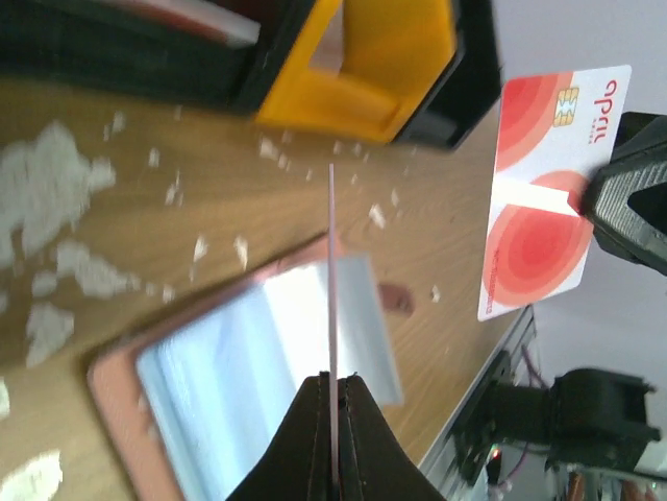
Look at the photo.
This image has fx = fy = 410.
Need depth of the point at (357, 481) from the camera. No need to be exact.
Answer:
5 centimeters
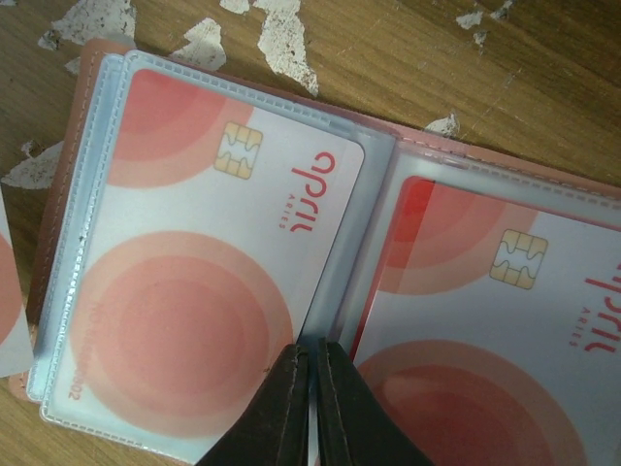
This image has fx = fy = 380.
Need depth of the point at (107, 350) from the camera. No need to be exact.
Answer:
10 centimeters
